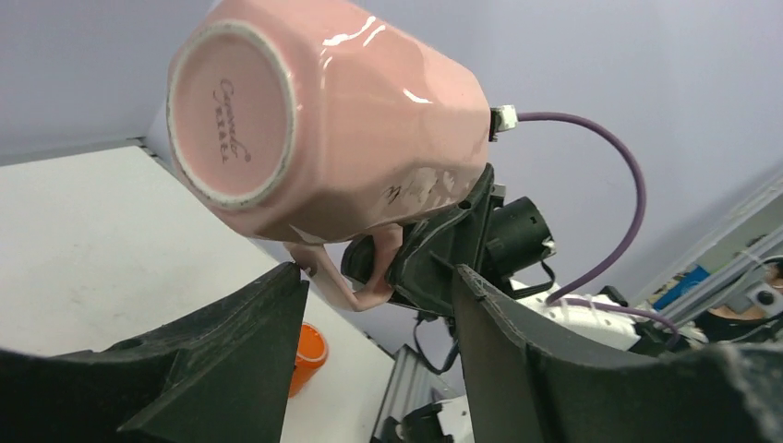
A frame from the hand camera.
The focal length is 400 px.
**Question:** Could you tell me how far to the left or right the pink mug is from the fingers? Measure in cm. Leave out the unit. Count right as positive.
**Answer:** -1.1

